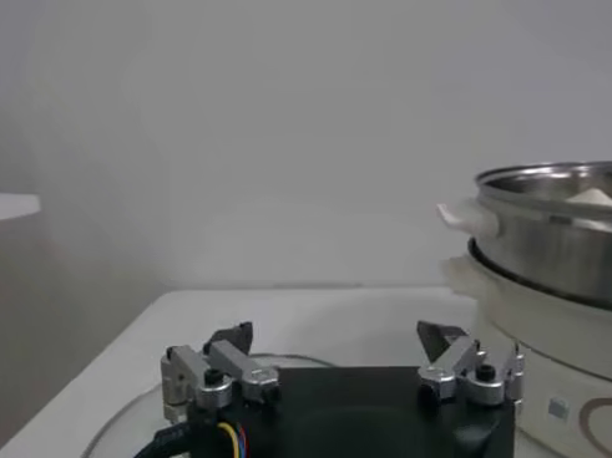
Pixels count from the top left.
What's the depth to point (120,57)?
66.5 cm.

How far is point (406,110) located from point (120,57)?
46.6 cm.

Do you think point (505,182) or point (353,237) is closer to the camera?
Point (505,182).

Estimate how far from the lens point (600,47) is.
58.0 cm.

